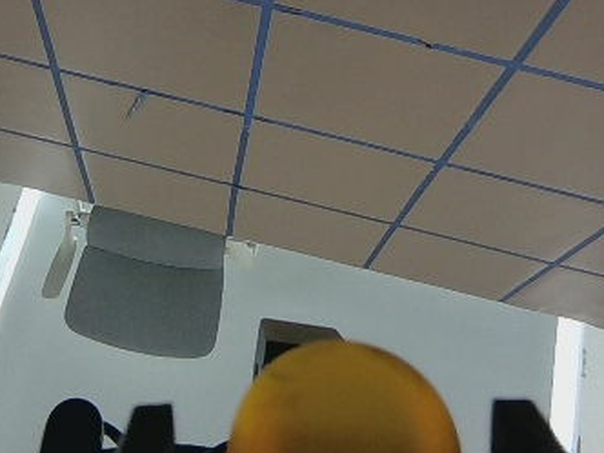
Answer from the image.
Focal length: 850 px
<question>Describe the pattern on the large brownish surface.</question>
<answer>It has a grid of blue lines dividing it into rectangles.</answer>
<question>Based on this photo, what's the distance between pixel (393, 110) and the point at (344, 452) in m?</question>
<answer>About 0.78 meters</answer>
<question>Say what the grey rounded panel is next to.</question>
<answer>It is next to the edge of the brownish surface with the grid.</answer>
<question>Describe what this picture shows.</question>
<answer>A tilted view shows a brownish tiled surface with blue lines beside a pale area holding a grey chair-like panel, with a blurry orange rounded object close to the camera.</answer>
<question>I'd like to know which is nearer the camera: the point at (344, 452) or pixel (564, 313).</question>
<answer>The point at (344, 452)</answer>
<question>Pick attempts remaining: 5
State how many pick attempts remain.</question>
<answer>5 pick attempts</answer>
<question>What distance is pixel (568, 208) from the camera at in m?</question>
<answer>About 1.08 meters</answer>
